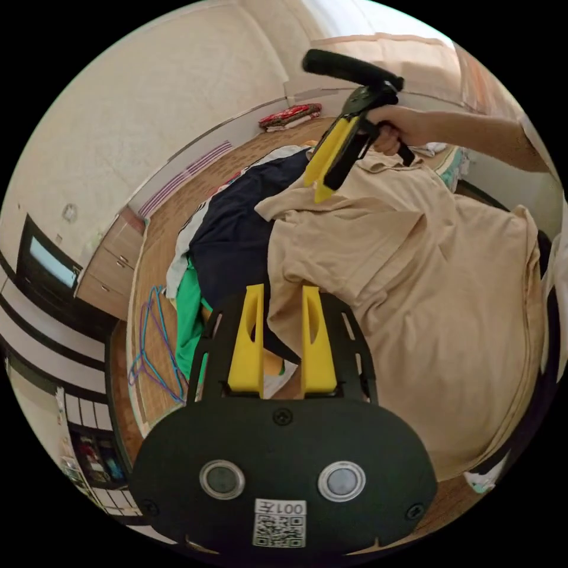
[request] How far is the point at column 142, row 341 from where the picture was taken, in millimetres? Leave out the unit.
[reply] 457
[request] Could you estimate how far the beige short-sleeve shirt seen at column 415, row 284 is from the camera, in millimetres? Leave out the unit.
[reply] 189
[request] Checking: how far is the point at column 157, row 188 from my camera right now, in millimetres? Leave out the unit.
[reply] 1357
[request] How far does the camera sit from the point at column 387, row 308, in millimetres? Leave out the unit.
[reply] 190
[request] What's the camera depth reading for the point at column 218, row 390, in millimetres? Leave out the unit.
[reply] 57
